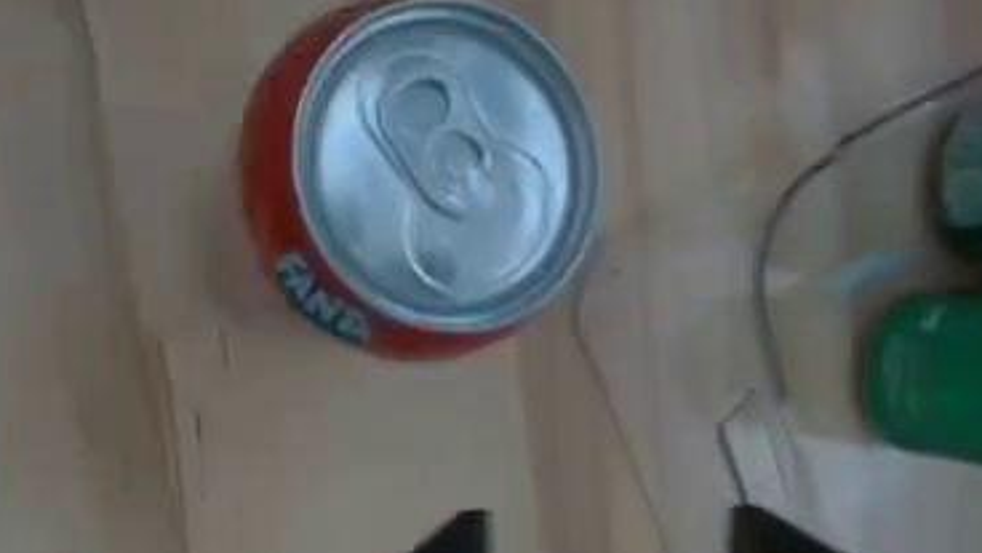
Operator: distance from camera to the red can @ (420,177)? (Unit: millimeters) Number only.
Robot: 140
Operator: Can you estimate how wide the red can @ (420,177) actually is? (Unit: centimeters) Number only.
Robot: 6.1
